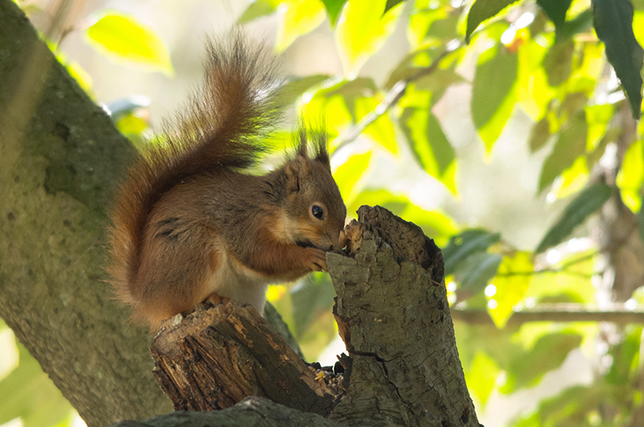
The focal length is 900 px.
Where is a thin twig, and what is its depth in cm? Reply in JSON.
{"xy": [390, 100], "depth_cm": 78.2}
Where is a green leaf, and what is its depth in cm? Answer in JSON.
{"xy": [493, 93], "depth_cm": 74.4}
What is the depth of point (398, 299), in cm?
55.4
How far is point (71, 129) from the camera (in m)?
0.70
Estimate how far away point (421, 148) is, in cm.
78.5
